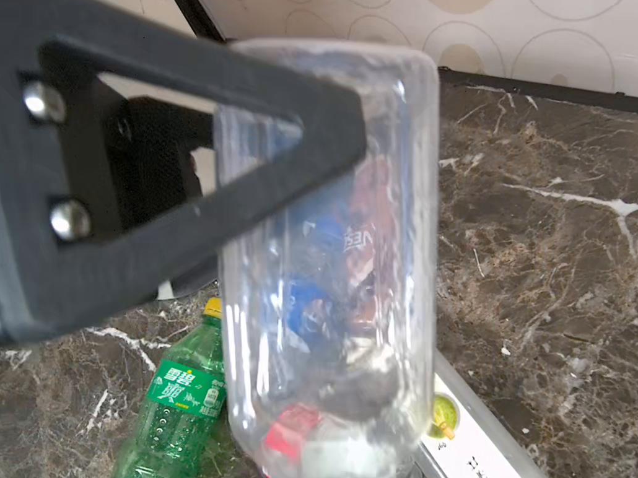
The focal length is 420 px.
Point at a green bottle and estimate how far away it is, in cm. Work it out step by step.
Position in the image: (159, 460)
Endpoints: (149, 387), (216, 418)
Apparent size = sqrt((216 - 149)**2 + (418 - 387)**2) = 74 px
Physical size ~ 5.8 cm
Depth = focal length * physical size / apparent size = 420 * 5.8 / 74 = 32.9 cm
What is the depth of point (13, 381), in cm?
47.7
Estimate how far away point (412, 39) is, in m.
0.49
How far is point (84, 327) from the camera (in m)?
0.08
